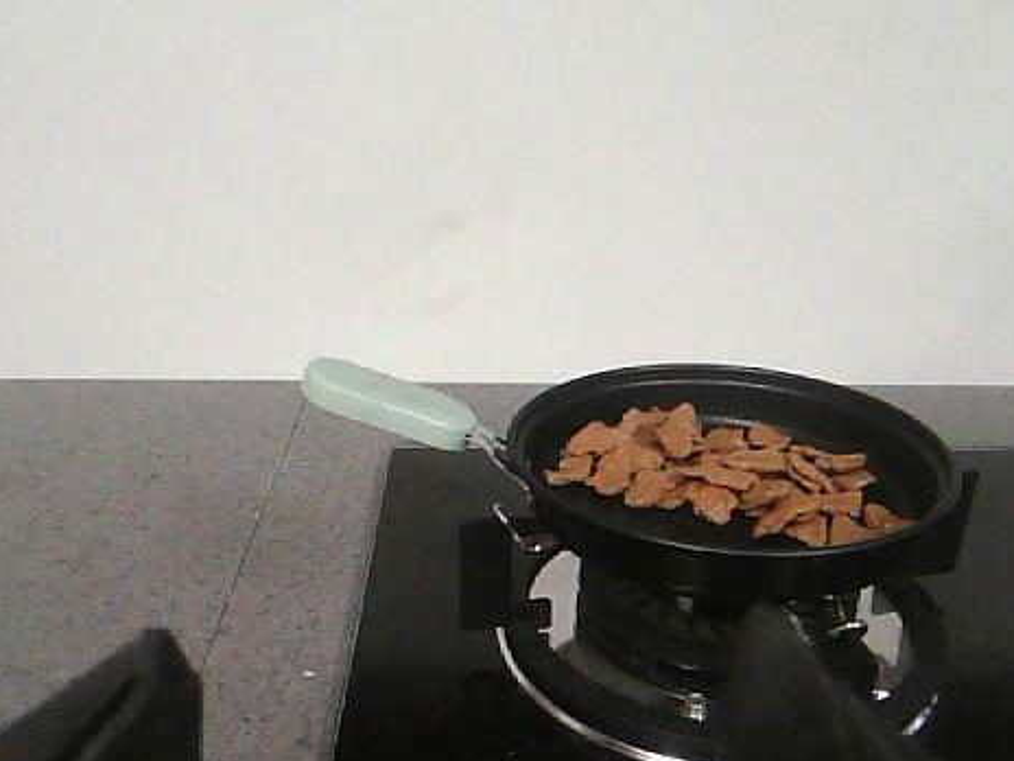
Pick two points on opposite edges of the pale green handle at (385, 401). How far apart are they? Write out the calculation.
Physical span ~ 6.3 cm
Edges: (305, 376), (473, 430)
Span in pixels = sqrt((473 - 305)**2 + (430 - 376)**2) = 176 px
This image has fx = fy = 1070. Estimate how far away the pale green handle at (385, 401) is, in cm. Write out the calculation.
Depth = focal length * physical span / span in pixels = 1070 * 6.3 / 176 = 38.3 cm
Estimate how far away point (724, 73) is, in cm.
60.0
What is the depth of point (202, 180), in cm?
62.9
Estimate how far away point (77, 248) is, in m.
0.649
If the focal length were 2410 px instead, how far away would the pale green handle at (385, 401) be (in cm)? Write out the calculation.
Depth = focal length * physical span / span in pixels = 2410 * 6.3 / 176 = 86.3 cm
